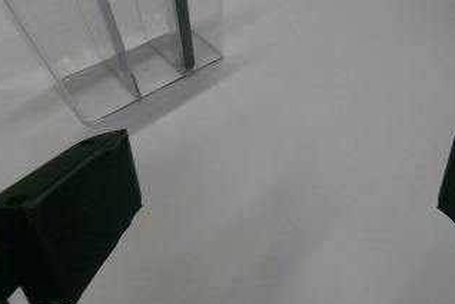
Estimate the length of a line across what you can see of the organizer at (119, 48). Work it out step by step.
True size: about 12.5 cm
Edges: (43, 61), (216, 61)
Size in the image = 216 - 43 = 173 px
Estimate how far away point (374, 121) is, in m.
0.249
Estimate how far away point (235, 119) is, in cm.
23.7
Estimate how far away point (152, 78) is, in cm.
23.4
